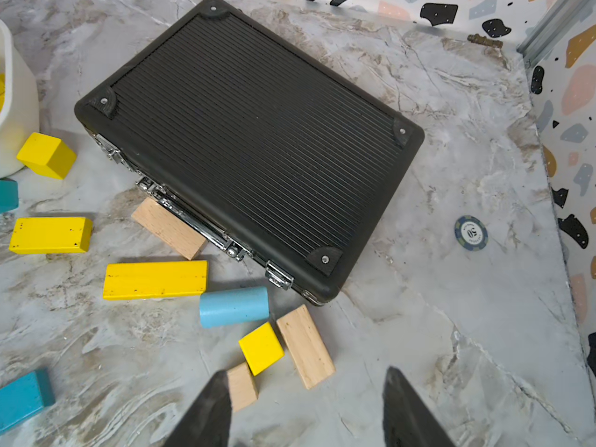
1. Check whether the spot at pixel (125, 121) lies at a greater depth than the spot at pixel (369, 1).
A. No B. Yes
A.
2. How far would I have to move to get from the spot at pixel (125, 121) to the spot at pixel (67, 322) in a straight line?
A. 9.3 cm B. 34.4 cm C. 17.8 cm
C.
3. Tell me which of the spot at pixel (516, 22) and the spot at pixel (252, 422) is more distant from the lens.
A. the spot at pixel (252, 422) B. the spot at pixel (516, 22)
B.
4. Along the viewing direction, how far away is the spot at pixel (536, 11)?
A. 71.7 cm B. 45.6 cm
B.
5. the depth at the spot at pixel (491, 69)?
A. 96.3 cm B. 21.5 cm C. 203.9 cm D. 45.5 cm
D.
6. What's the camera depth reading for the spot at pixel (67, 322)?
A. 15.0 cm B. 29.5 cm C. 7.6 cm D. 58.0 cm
B.
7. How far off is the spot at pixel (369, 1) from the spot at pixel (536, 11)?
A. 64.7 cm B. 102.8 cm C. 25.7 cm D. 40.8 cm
C.
